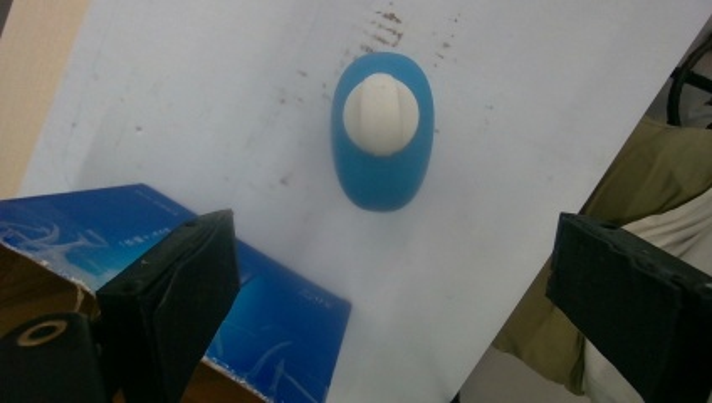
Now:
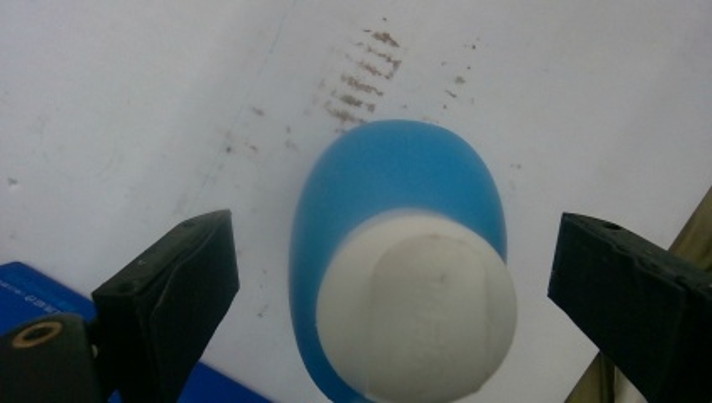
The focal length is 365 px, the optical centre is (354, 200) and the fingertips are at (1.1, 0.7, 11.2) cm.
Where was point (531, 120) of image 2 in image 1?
[500, 73]
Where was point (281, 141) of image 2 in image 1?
[319, 94]
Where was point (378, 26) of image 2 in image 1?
[386, 8]
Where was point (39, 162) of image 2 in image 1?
[156, 114]
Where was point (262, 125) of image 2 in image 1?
[306, 83]
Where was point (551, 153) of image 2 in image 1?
[517, 98]
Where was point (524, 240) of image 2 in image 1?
[495, 163]
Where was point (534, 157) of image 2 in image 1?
[504, 100]
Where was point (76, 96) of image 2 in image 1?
[180, 67]
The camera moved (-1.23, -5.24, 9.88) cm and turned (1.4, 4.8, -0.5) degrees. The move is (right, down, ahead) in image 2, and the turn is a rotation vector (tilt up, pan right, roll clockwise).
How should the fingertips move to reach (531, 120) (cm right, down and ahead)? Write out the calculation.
Same point in image 1: (500, 73)
Lens distortion: small
With the camera's turn undone = (500, 73) rotated by (-1.4, -4.8, 0.5) degrees = (466, 88)
Shift in x = 466 - 531 = -65 px
Pixels from centre = 466 - 354 = 112 px
Depth = (focal length * move right - pixels from centre * move ahead) / shift = (365 * (-1.23) - 112 * 9.88) / (-65) = (-448.95 - 1106.56) / (-65) = -1555.51 / (-65) = 23.9 cm
Right of the camera ~ 11.7 cm
Down from the camera ~ -5.4 cm
From the fingertips = (right, down, depth) - fingertips = (11.7, -5.4, 23.9) - (1.1, 0.7, 11.2) = (10.6, -6.1, 12.7) cm
Between the fingers? no
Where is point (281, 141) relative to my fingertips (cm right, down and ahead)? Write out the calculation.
Same point in image 1: (319, 94)
Lens distortion: small
With the camera's turn undone = (319, 94) rotated by (-1.4, -4.8, 0.5) degrees = (289, 102)
Shift in y = 102 - 141 = -39 px
Pixels from centre = 102 - 200 = -98 px
Depth = (focal length * move down - pixels from centre * move ahead) / shift = (365 * (-5.24) - (-98) * 9.88) / (-39) = (-1912.6 - (-968.24)) / (-39) = -944.36 / (-39) = 24.2 cm
Right of the camera = (x - centre x) * depth / focal length = (281 - 354) * 24.2 / 365 = -4.8 cm
Down from the camera = (y - centre y) * depth / focal length = (141 - 200) * 24.2 / 365 = -3.9 cm
From the fingertips = (right, down, depth) - fingertips = (-4.8, -3.9, 24.2) - (1.1, 0.7, 11.2) = (-5.9, -4.6, 13.0) cm
Between the fingers? no
